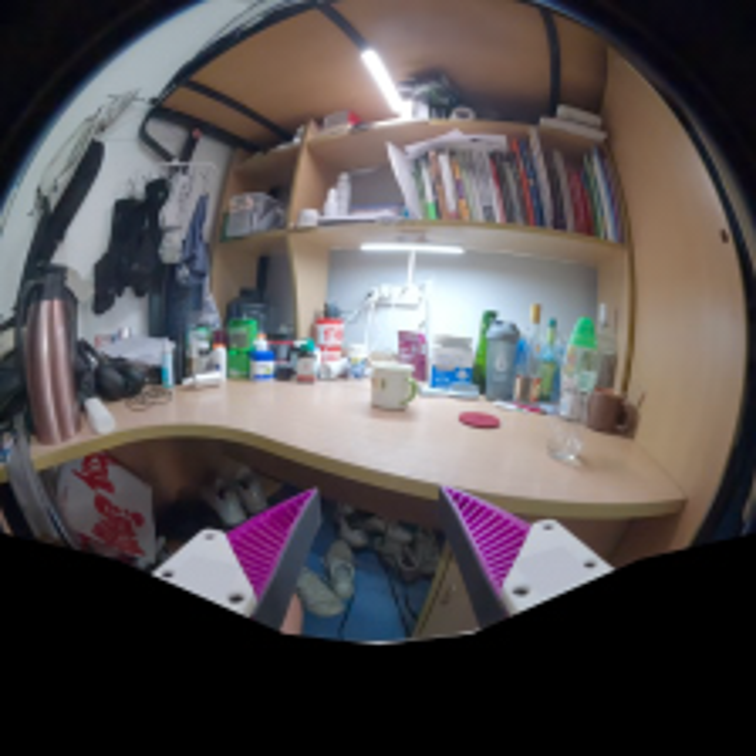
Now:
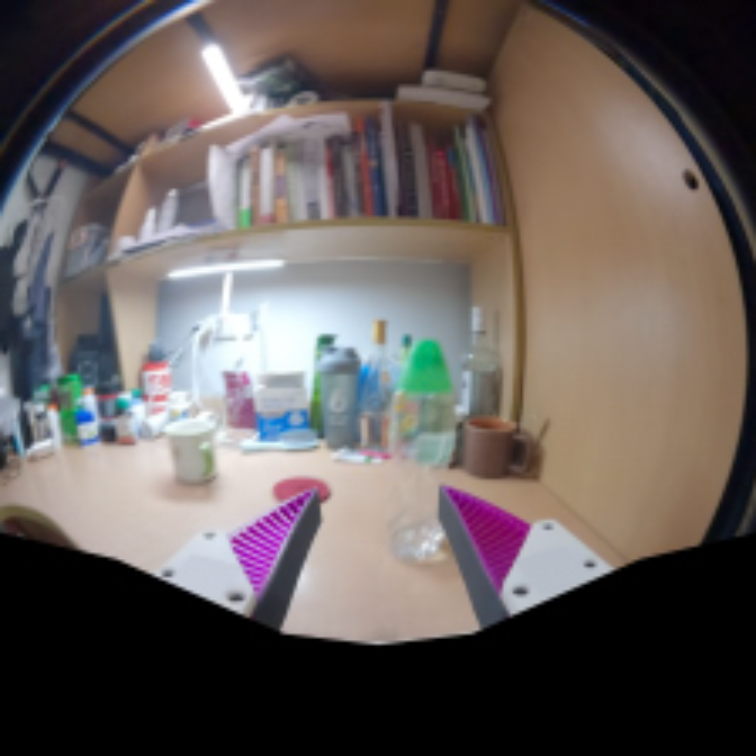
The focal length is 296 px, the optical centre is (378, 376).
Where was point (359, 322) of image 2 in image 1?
[510, 304]
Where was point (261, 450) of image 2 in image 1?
[435, 395]
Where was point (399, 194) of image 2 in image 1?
[553, 210]
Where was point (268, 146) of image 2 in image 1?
[443, 153]
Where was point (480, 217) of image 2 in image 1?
[607, 235]
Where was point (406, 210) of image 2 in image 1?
[558, 224]
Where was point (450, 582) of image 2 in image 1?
[583, 473]
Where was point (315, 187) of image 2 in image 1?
[488, 194]
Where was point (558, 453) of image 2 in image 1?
[648, 419]
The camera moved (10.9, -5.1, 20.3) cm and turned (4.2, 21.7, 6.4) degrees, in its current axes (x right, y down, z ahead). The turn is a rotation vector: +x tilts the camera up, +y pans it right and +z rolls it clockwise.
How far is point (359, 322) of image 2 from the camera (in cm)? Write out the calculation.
In image 1: (510, 304)
Lens distortion: too large to triangulate
Depth: about 87.7 cm
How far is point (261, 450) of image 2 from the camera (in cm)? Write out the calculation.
In image 1: (435, 395)
Lens distortion: too large to triangulate
Depth: about 58.6 cm
